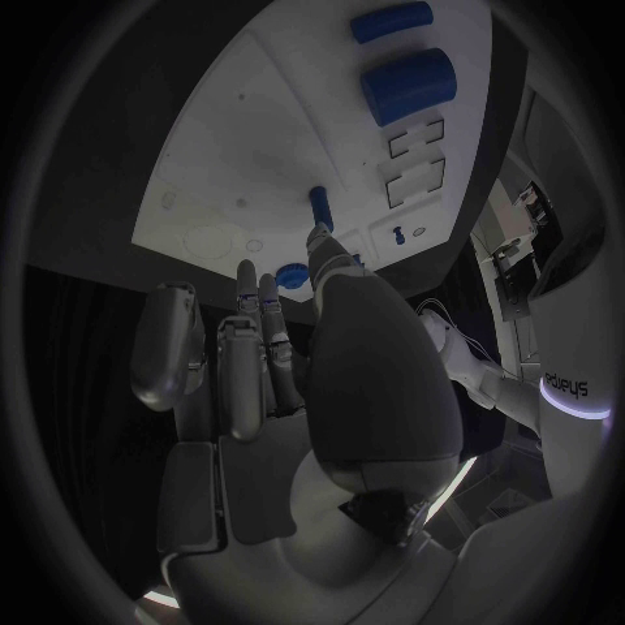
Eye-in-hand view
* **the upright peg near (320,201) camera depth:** 14.4 cm
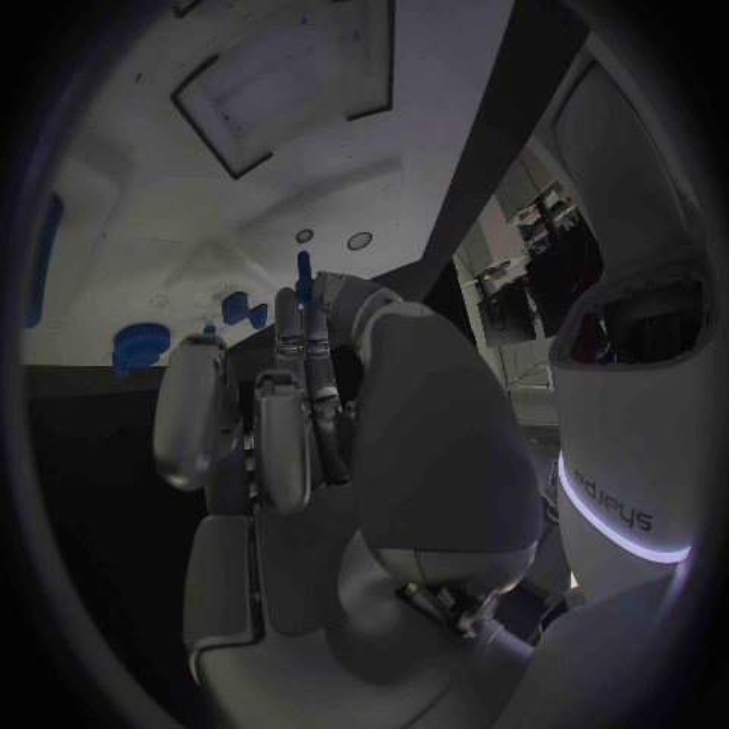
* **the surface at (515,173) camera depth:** 62.4 cm
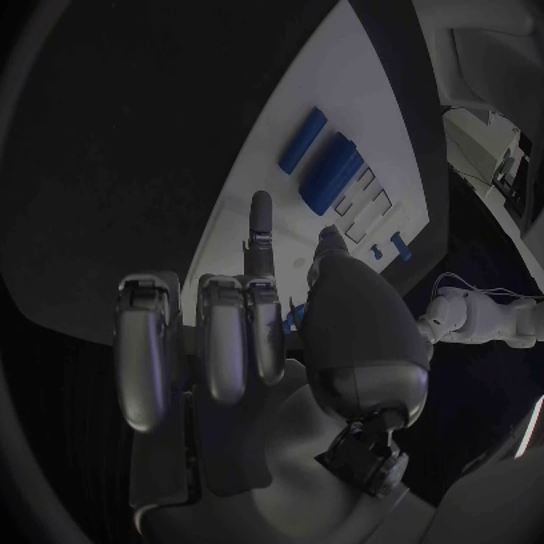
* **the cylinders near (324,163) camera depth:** 14.0 cm
